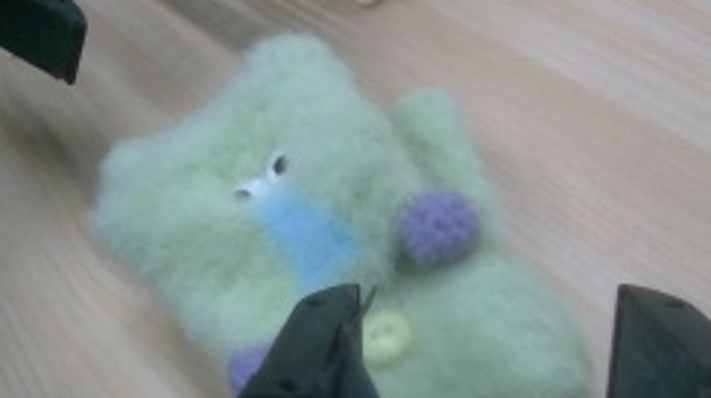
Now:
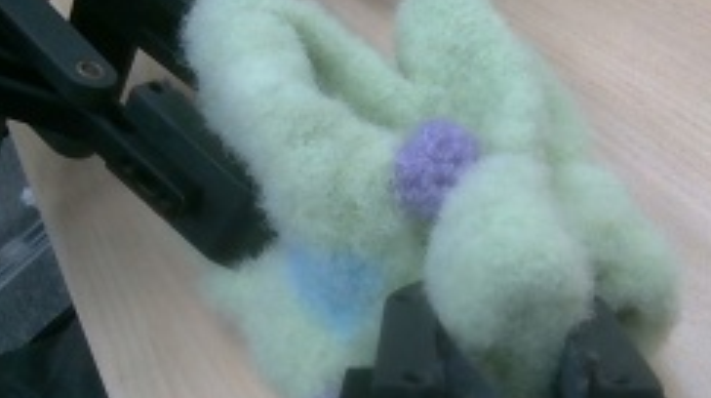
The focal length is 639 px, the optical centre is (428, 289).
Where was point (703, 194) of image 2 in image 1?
[568, 243]
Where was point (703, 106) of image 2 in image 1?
[565, 171]
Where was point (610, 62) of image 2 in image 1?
[488, 133]
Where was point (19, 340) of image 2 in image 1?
out of view
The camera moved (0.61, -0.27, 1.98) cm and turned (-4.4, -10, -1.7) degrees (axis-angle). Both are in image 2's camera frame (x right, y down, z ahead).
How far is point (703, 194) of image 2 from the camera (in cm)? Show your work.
In image 1: (568, 243)
Lens distortion: small
With the camera's turn undone = (568, 243) rotated by (4.4, 10, 1.7) degrees = (695, 195)
Shift in x = 695 - 703 = -8 px, too small to triangulate
Depth ≈ 13.7 cm
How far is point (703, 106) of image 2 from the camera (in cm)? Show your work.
In image 1: (565, 171)
Lens distortion: small
With the camera's turn undone = (565, 171) rotated by (4.4, 10, 1.7) degrees = (696, 117)
Shift in y = 117 - 106 = 11 px
Pixels from centre = 117 - 289 = -172 px
Depth = (focal length × move down - pixels from centre × move ahead) / shift = (639 × (-0.27) - (-172) × 1.98) / 11 = (-172.53 - (-340.56)) / 11 = 168.03 / 11 = 15.3 cm
